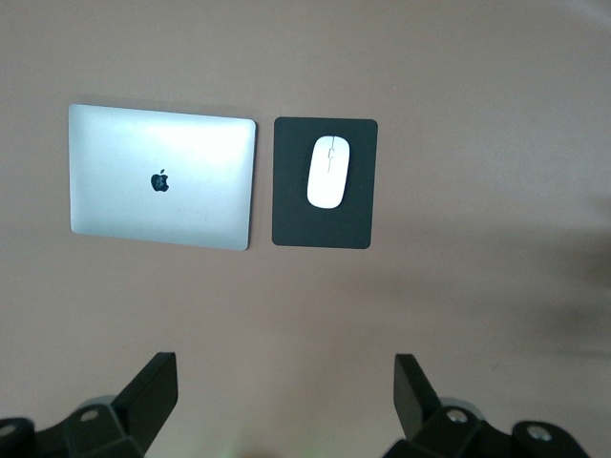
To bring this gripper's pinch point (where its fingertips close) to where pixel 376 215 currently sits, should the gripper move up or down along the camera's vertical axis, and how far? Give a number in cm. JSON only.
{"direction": "up", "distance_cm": 9.2}

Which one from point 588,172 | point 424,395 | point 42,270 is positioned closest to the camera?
point 424,395

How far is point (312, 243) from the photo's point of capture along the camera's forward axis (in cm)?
61.9

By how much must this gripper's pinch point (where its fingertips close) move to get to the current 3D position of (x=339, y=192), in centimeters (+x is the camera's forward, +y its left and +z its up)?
(42.6, -5.9, 12.7)

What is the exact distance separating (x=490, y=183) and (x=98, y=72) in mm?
651

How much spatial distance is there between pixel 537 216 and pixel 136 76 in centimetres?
68.1

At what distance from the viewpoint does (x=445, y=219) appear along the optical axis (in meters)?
0.60

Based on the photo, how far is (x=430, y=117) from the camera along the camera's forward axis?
0.58 m

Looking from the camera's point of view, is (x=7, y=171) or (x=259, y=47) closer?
(x=259, y=47)

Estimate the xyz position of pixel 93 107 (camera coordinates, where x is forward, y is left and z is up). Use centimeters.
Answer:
(58.9, 34.6, 20.2)

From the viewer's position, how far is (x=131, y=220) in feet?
2.03

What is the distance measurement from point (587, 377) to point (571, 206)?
0.31m

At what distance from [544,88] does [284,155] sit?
1.365 feet

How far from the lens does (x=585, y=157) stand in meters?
0.58

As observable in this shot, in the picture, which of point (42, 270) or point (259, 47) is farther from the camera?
point (42, 270)

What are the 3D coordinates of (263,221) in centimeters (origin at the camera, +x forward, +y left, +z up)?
(61.5, 7.4, 1.9)

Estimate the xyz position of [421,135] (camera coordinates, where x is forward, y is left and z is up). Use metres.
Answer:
(0.583, -0.179, 0.155)

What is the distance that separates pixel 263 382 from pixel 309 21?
23.87 inches

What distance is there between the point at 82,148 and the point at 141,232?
0.541 feet

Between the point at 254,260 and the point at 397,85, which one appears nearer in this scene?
the point at 397,85

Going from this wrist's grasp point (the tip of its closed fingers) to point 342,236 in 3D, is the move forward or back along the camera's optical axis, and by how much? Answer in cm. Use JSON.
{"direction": "forward", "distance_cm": 45.0}

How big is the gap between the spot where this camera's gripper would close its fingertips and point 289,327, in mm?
493

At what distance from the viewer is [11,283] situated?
2.132ft

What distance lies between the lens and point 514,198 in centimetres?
59.5

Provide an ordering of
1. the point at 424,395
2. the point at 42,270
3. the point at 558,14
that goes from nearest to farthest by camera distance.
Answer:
the point at 424,395, the point at 558,14, the point at 42,270

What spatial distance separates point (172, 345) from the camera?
659 mm

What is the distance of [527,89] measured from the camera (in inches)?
22.28
